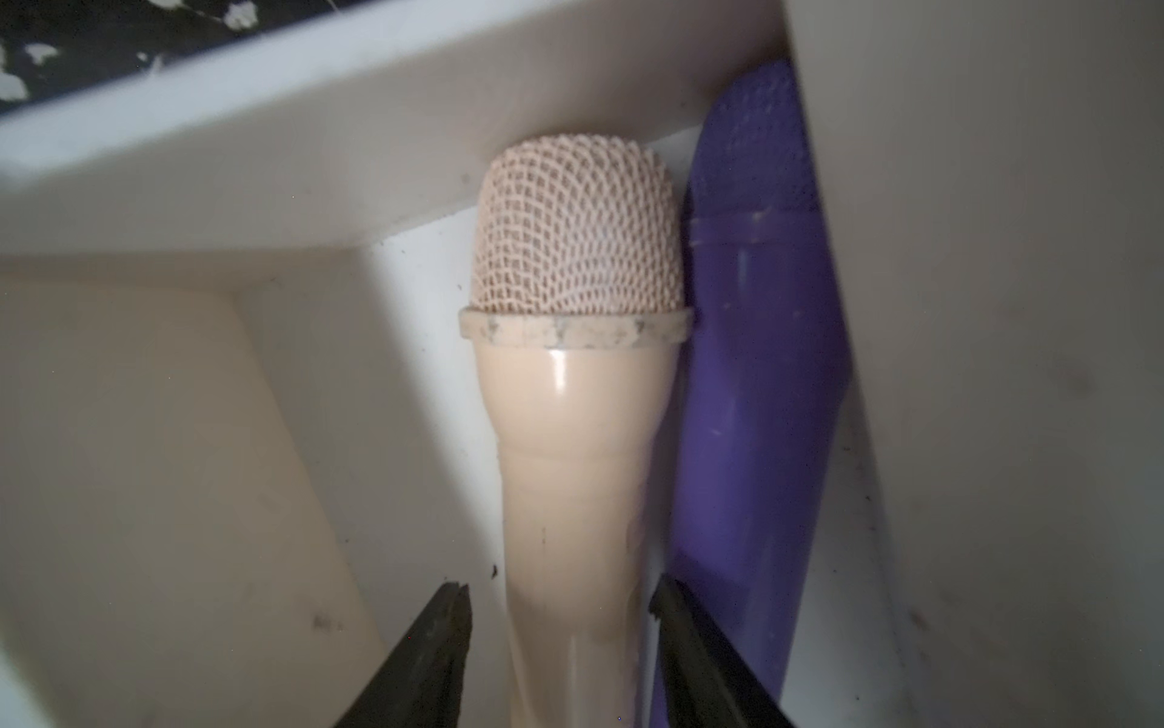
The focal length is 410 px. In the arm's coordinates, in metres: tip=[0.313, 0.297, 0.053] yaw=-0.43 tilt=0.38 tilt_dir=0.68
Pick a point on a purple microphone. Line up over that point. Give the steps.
Purple microphone: pixel (756, 378)
Going straight down, the gripper lands at: (586, 605)
Gap right in the picture ≈ 0.032 m
Gap up in the picture ≈ 0.051 m
Picture right, in the arm's axes = (cos(yaw), sin(yaw)) = (cos(-0.43), sin(-0.43)) = (0.909, -0.417)
Picture up, in the arm's axes = (-sin(yaw), cos(yaw)) = (0.417, 0.909)
Move = gap right * picture right + gap up * picture up = 0.032 * (0.909, -0.417) + 0.051 * (0.417, 0.909) = (0.050, 0.033) m
New position = tip + move = (0.313, 0.297) + (0.050, 0.033) = (0.363, 0.330) m
Distance to move = sqrt(0.050^2 + 0.033^2) = 0.060 m
Lined up already (within 0.02 m)? 0.060 >= 0.02, so no
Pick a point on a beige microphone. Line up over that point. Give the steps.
Beige microphone: pixel (577, 410)
Going straight down, the gripper lands at: (586, 605)
Gap right in the picture ≈ -0.005 m
Gap up in the picture ≈ 0.047 m
Picture right, in the arm's axes = (cos(yaw), sin(yaw)) = (cos(-0.43), sin(-0.43)) = (0.909, -0.417)
Picture up, in the arm's axes = (-sin(yaw), cos(yaw)) = (0.417, 0.909)
Move = gap right * picture right + gap up * picture up = -0.005 * (0.909, -0.417) + 0.047 * (0.417, 0.909) = (0.015, 0.045) m
New position = tip + move = (0.313, 0.297) + (0.015, 0.045) = (0.328, 0.342) m
Distance to move = sqrt(0.015^2 + 0.045^2) = 0.047 m
Lined up already (within 0.02 m)? 0.047 >= 0.02, so no
